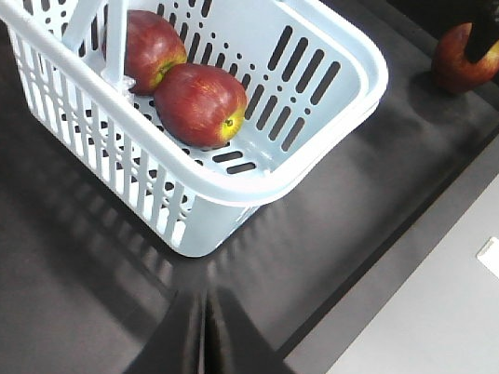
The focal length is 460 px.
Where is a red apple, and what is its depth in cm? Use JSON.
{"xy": [201, 101], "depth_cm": 37.0}
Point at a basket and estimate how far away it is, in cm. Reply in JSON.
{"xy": [311, 72], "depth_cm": 38.5}
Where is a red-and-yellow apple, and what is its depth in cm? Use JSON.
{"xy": [155, 48], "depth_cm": 39.4}
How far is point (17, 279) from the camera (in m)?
0.343
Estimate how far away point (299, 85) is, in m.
0.399
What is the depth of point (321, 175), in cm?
46.3
